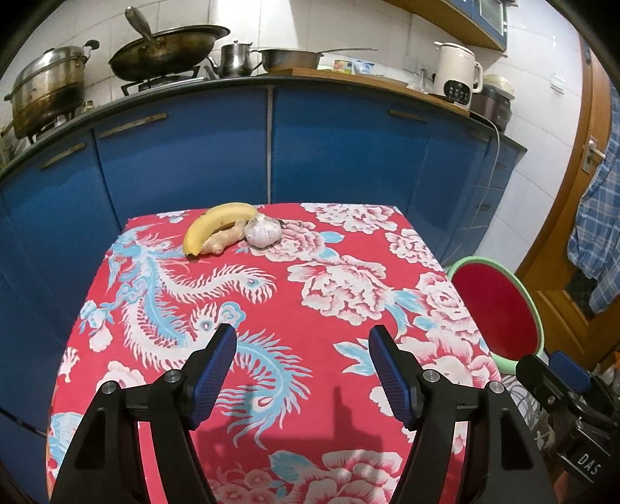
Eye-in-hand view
Question: How much distance separates the camera from the garlic bulb at (263,230) (centimetres)? Just the number.
Answer: 33.0

Question: Confirm or deny: the garlic bulb at (263,230) is wider than 6.8 centimeters.
Answer: No.

Question: Say the depth of the banana. I need it in centimetres. Just the number.
Answer: 36.3

